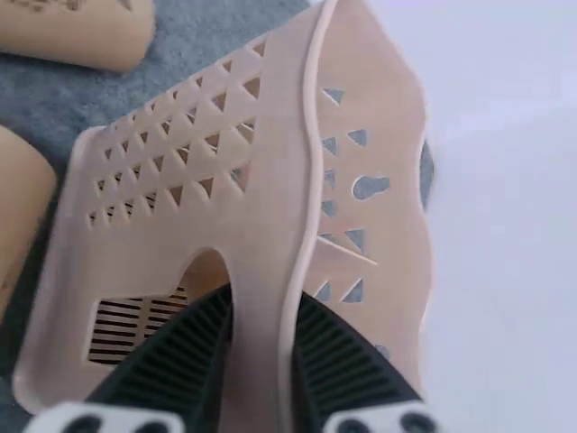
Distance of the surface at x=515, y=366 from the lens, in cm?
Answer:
~45.3 centimeters
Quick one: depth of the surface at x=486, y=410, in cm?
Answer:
~45.4 centimeters
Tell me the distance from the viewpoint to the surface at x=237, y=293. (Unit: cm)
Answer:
~11.2 centimeters
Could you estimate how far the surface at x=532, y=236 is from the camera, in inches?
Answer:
~19.5 inches
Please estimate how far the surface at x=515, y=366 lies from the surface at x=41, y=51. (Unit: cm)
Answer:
~51.3 centimeters
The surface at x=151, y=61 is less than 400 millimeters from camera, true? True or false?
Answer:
True
